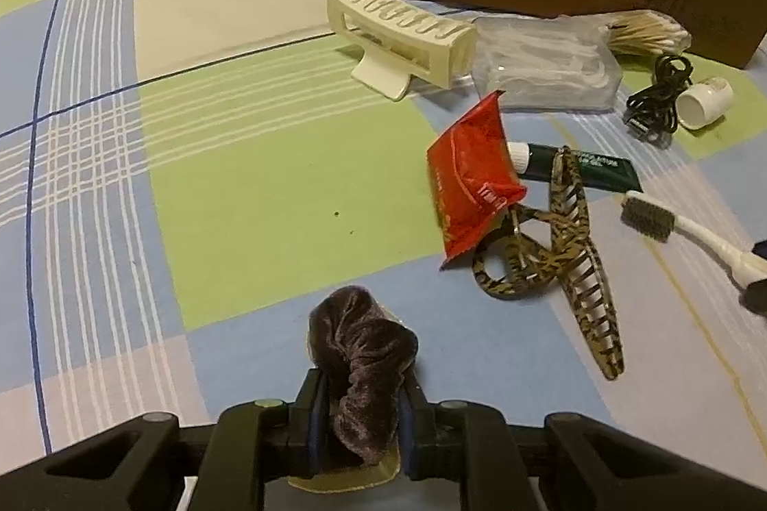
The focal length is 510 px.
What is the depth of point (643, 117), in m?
0.259
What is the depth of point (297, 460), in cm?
10.0
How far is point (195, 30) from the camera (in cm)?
30.5
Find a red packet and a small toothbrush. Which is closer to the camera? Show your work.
Red packet: at (474, 181), depth ≈ 20.3 cm
Small toothbrush: at (641, 212), depth ≈ 23.0 cm
Comparison: 20.3 < 23.0
Closer: red packet
